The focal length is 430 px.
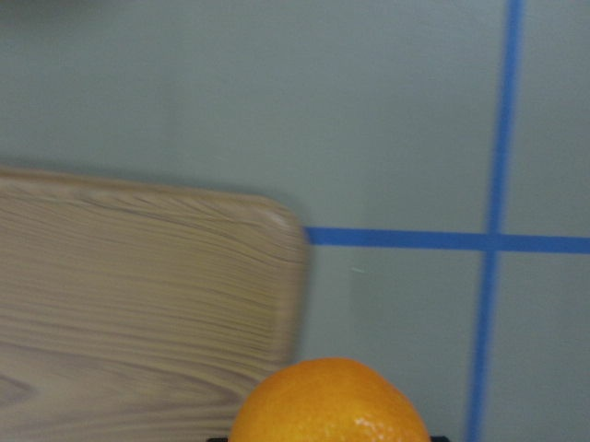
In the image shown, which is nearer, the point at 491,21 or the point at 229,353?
the point at 229,353

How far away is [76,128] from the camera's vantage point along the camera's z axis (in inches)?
8.58

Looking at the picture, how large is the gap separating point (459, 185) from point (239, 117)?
0.428 ft

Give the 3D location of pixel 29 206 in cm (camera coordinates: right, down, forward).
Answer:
(-12.7, -0.8, 20.4)

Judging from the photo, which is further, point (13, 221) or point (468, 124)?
point (468, 124)

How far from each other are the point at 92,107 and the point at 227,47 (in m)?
0.076

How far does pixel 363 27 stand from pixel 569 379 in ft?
0.792

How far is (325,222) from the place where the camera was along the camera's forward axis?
0.236 metres

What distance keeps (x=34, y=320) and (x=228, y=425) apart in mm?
109

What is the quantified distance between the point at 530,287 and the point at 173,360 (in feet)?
0.676

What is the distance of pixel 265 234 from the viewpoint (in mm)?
219

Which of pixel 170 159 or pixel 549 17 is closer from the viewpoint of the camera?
pixel 170 159

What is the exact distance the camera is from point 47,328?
207 mm

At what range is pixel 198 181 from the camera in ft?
0.742

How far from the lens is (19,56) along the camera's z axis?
214mm

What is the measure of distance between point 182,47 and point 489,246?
0.204 meters

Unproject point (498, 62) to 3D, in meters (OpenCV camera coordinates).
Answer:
(0.118, -0.094, 0.249)

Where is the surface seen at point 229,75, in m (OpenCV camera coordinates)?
(-0.035, -0.079, 0.228)

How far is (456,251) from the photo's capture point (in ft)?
0.810

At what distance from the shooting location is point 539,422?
0.255m

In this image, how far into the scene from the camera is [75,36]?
218 mm
